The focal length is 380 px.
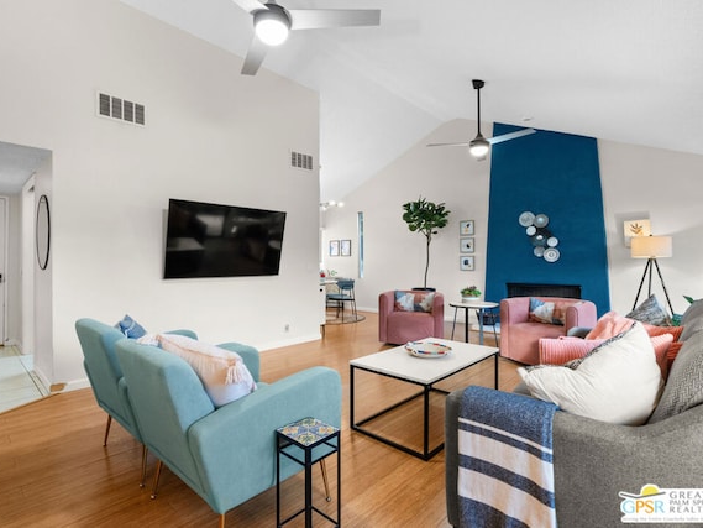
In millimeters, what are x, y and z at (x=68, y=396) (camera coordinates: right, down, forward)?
(-2597, 1213, 3347)

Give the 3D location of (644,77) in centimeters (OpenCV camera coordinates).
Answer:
(238, -152, 316)

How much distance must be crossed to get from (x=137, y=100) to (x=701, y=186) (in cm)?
681

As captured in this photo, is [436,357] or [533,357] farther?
[533,357]

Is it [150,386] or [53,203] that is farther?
[53,203]

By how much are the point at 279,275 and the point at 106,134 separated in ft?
8.40

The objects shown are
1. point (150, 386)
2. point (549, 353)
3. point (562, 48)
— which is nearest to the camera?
point (150, 386)

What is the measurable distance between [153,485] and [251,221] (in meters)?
3.19

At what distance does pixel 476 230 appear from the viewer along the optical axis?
6.97 metres

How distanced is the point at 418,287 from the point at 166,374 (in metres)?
6.61

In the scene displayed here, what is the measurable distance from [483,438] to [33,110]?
13.9ft

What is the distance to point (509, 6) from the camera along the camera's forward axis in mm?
2736

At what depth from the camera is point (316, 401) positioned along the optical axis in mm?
1893

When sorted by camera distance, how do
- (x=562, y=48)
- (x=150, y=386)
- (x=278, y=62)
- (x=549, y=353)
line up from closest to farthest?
1. (x=150, y=386)
2. (x=549, y=353)
3. (x=562, y=48)
4. (x=278, y=62)

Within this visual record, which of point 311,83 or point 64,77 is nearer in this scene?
point 64,77

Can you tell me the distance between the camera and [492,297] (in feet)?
22.1

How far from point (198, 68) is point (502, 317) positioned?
4.68m

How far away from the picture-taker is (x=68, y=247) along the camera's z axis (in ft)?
11.2

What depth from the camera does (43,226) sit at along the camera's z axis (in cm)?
360

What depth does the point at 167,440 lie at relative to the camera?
1.69 m

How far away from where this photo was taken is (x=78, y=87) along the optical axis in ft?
11.3

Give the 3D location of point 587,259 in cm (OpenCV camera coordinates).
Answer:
(354, -7, 579)

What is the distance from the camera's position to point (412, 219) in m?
7.07
